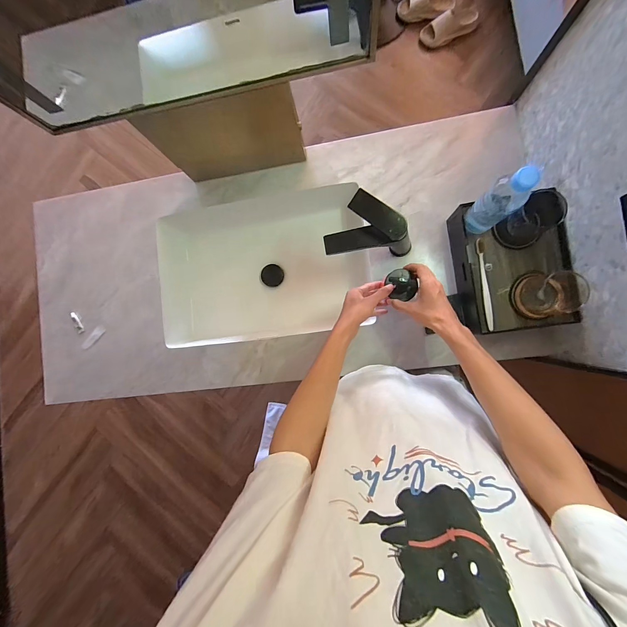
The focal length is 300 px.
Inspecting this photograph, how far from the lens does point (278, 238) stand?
859 mm

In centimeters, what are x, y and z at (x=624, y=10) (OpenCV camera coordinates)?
(44.1, -43.0, 42.7)

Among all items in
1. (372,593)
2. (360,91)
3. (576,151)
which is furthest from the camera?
(360,91)

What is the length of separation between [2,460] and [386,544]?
2637 millimetres

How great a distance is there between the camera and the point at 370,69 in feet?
4.970

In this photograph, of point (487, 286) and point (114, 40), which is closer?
point (487, 286)

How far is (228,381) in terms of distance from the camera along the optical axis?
0.758m

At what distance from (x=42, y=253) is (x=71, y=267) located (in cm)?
9.0

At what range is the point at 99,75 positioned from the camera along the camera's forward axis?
820 millimetres

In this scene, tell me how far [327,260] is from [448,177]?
35.9cm

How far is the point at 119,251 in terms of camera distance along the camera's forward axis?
32.63 inches

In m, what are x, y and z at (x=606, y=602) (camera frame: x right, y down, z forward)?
(0.232, 0.229, 0.238)

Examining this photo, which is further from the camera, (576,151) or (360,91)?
(360,91)

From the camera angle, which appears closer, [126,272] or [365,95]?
[126,272]

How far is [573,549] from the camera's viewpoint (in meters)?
0.281

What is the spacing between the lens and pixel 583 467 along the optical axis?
0.331 m

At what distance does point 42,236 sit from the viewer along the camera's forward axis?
0.842 m

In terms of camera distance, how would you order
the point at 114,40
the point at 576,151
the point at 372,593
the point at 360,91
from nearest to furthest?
1. the point at 372,593
2. the point at 576,151
3. the point at 114,40
4. the point at 360,91

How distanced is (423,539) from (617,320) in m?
0.501

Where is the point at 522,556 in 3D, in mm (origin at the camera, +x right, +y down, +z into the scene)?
(175, 203, 252)

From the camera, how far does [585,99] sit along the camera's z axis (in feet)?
1.679

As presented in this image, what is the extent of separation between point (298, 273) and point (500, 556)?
739 mm

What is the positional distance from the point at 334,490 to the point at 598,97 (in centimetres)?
71.2
